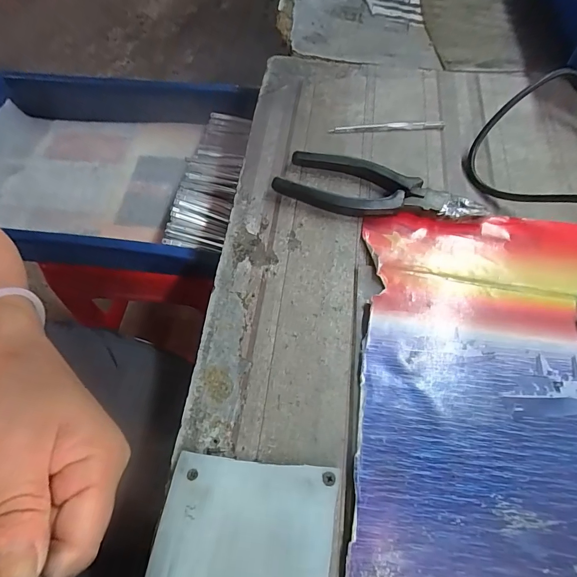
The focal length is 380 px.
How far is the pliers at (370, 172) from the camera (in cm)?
30.7
